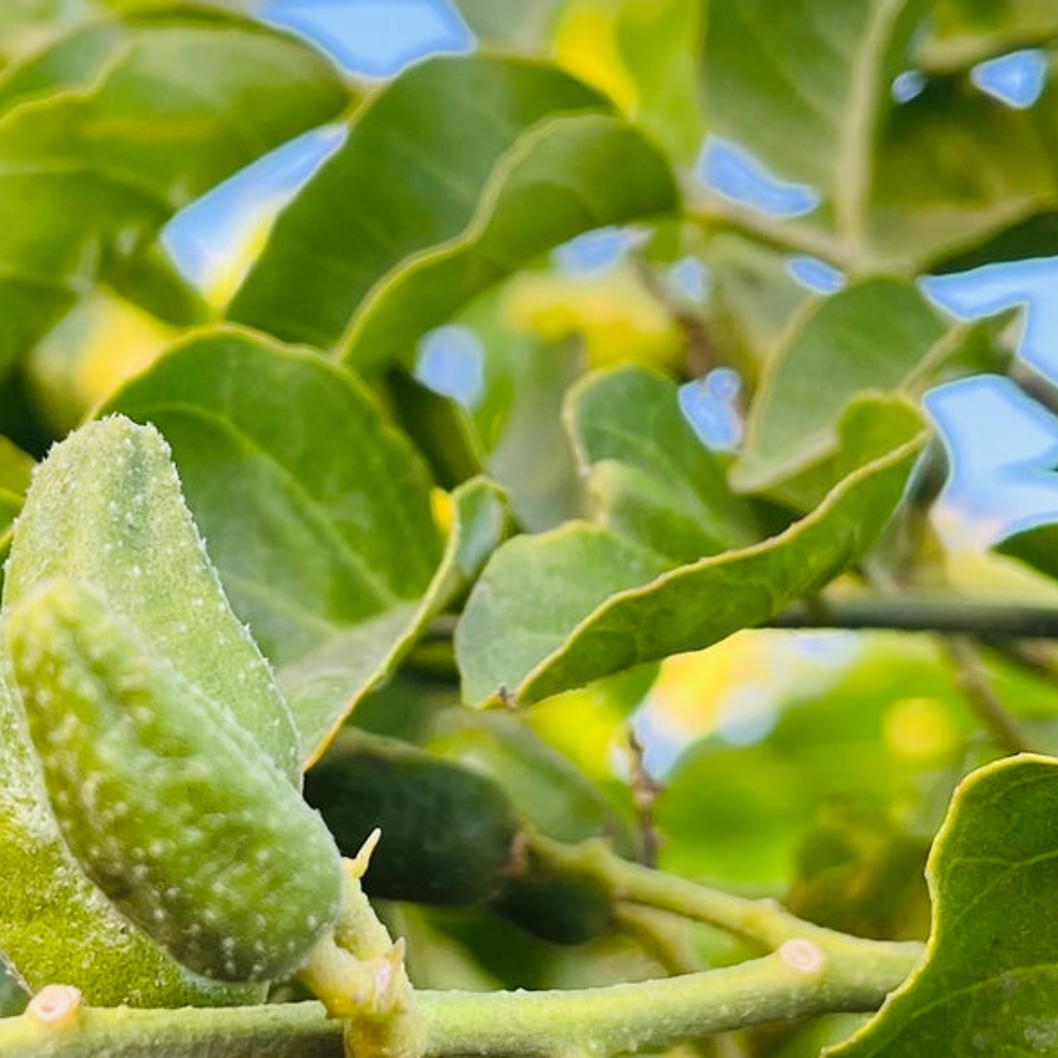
Going straight from the sunlit leaf @ (665, 544) to the green stem @ (984, 624) covers 3.0 cm.
